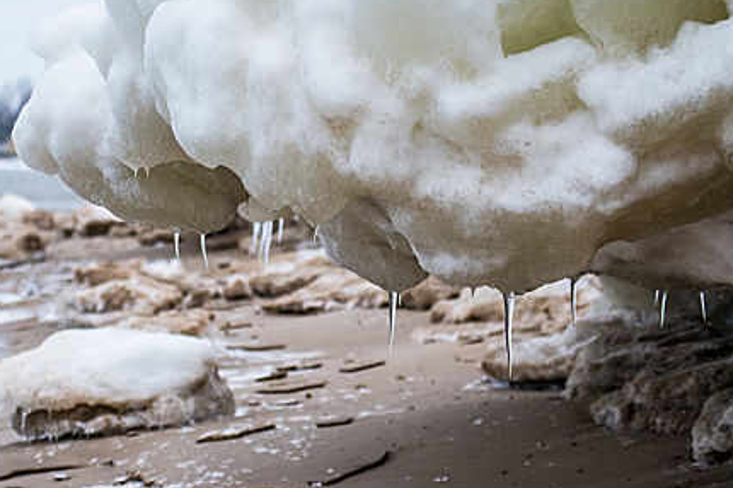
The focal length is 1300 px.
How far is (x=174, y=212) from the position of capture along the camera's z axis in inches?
179

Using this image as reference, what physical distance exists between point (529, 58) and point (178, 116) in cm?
94

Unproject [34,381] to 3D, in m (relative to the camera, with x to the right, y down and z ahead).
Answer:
(-1.71, 0.71, 6.57)

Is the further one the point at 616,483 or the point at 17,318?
the point at 17,318

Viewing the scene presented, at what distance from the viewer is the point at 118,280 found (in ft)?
39.4

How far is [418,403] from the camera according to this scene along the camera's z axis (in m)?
6.14

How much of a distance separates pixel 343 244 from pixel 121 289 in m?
7.65

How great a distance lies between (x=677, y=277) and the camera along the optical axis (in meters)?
4.03

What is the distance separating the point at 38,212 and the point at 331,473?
20.0 meters

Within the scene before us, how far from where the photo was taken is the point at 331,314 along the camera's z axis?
10.0 meters

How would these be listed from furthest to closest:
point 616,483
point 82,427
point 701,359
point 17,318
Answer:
point 17,318 > point 82,427 > point 701,359 > point 616,483

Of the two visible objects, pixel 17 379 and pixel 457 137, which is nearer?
pixel 457 137

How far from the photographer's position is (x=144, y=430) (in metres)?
6.24

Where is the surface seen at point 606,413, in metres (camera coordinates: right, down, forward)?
(0.93, 0.66, 5.14)

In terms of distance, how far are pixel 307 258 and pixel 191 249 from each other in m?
5.83

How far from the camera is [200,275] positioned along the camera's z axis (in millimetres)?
13472

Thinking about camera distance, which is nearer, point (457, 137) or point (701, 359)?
point (457, 137)

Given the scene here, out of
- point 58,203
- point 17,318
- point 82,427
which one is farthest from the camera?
point 58,203

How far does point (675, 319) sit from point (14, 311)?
8709 millimetres

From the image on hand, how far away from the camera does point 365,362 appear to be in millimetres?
7581

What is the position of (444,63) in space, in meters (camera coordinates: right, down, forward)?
(0.18, -0.42, 3.10)

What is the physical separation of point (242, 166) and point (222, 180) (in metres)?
1.06

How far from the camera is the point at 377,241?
162 inches
